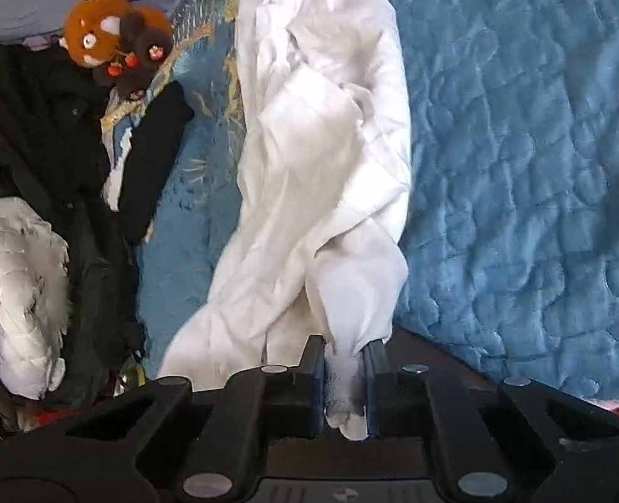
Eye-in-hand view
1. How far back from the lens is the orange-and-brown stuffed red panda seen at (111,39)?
Approximately 75.1 cm.
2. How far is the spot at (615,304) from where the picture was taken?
16.7 cm or so.
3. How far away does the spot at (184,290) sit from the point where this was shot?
Roughly 61.9 cm.
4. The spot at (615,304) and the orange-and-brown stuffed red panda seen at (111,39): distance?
roughly 87.8 cm
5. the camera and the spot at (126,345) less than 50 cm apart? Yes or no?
No.
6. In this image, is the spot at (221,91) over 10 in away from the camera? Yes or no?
Yes.
